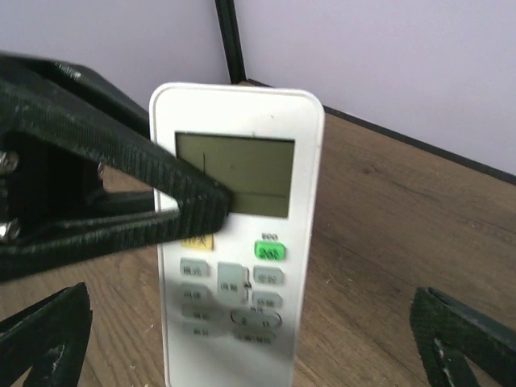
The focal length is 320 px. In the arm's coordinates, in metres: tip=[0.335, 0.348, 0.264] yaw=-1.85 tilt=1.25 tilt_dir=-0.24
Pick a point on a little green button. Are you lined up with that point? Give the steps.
Little green button: at (266, 250)
Going straight down, the gripper lands at: (273, 354)
Offset right in the image ≈ 0.001 m
Offset up in the image ≈ 0.021 m
Image right, in the arm's axes = (cos(yaw), sin(yaw)) = (cos(-1.85), sin(-1.85)) = (-0.276, -0.961)
Image up, in the arm's axes = (-sin(yaw), cos(yaw)) = (0.961, -0.276)
Move = offset right × image right + offset up × image up = 0.001 × (-0.276, -0.961) + 0.021 × (0.961, -0.276) = (0.020, -0.007) m
New position = tip + move = (0.335, 0.348) + (0.020, -0.007) = (0.355, 0.341) m
Length of the move = √(0.020² + (-0.007)²) = 0.021 m
Lined up (within 0.02 m)? 0.021 ≥ 0.02, so no
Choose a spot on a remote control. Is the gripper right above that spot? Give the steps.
Remote control: at (231, 285)
Going straight down, the gripper lands at: (273, 354)
Offset right in the image ≈ -0.013 m
Offset up in the image ≈ 0.016 m
Image right, in the arm's axes = (cos(yaw), sin(yaw)) = (cos(-1.85), sin(-1.85)) = (-0.276, -0.961)
Image up, in the arm's axes = (-sin(yaw), cos(yaw)) = (0.961, -0.276)
Move = offset right × image right + offset up × image up = -0.013 × (-0.276, -0.961) + 0.016 × (0.961, -0.276) = (0.019, 0.008) m
New position = tip + move = (0.335, 0.348) + (0.019, 0.008) = (0.354, 0.356) m
Length of the move = √(0.019² + 0.008²) = 0.021 m
Lined up (within 0.02 m)? 0.021 ≥ 0.02, so no
